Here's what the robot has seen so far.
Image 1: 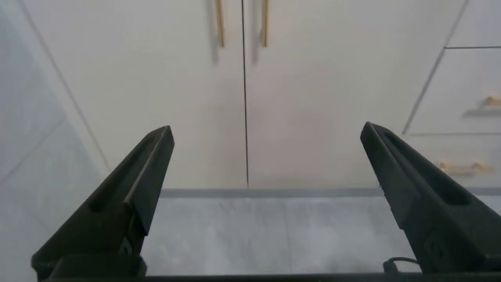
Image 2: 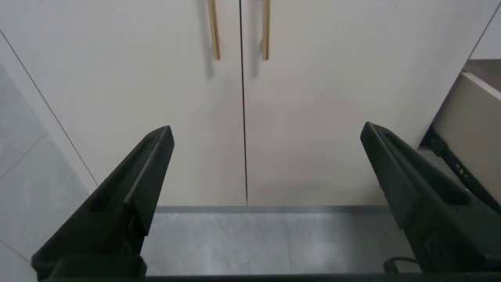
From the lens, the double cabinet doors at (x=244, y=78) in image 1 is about 53 cm away.
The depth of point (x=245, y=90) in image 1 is 55 cm.
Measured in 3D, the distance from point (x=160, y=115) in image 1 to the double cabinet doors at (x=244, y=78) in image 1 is 22 cm.
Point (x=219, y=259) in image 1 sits 74 cm from the camera.
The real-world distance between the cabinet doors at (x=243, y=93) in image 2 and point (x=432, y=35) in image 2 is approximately 33 cm.
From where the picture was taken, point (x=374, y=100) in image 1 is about 58 cm away.
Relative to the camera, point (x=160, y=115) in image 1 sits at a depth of 59 cm.
